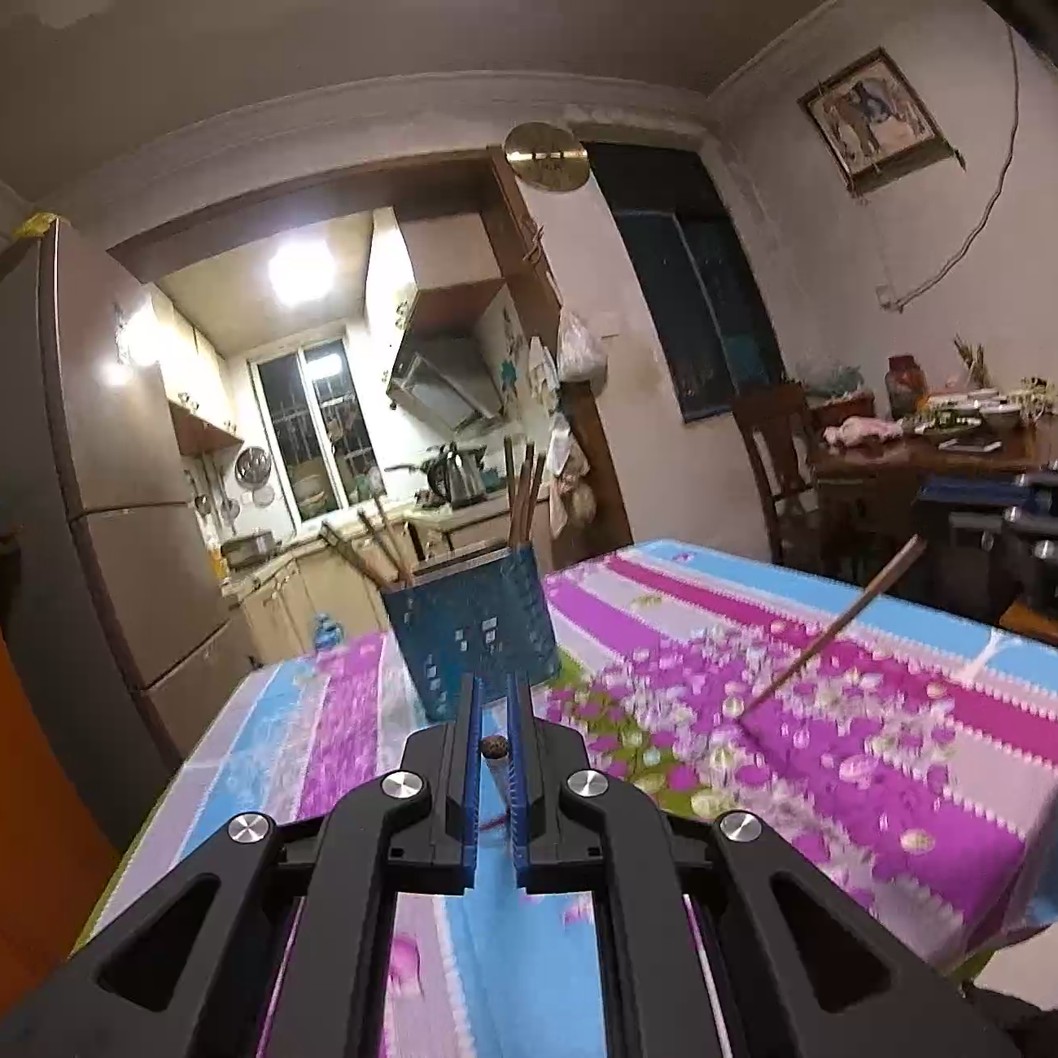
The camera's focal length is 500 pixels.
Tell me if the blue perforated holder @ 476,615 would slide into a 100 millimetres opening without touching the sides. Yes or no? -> No.
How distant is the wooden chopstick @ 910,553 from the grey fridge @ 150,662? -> Approx. 1080 millimetres.
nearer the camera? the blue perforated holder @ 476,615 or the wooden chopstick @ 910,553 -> The wooden chopstick.
